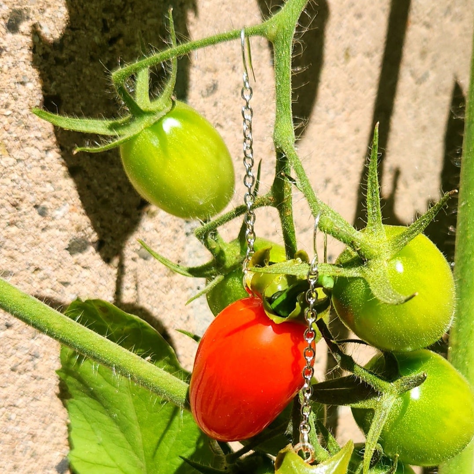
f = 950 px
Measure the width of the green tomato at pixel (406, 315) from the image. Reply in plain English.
Best guess: 0.032 m.

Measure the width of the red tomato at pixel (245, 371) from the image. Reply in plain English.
Best guess: 0.027 m.

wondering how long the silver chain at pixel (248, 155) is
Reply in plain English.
Roughly 0.069 m.

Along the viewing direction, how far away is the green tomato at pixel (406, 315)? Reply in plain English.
Its depth is about 0.243 m.

